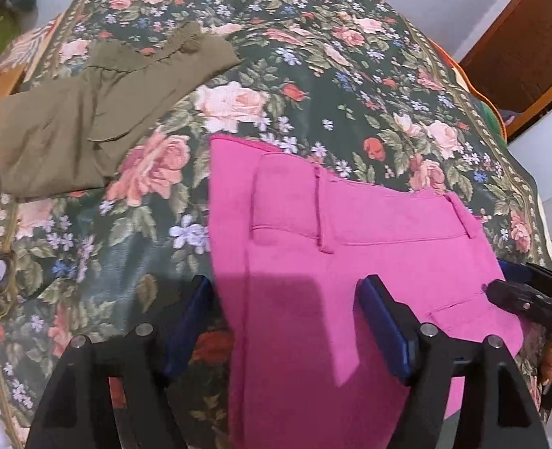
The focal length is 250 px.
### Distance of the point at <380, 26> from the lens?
32.4 centimetres

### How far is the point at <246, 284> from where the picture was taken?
10.7 centimetres

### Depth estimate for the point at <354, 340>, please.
9.8 centimetres

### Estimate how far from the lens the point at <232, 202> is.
13.1 centimetres

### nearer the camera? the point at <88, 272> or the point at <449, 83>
the point at <88, 272>

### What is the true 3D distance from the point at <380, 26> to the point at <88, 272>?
53.9 centimetres

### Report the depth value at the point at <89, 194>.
19.9 centimetres

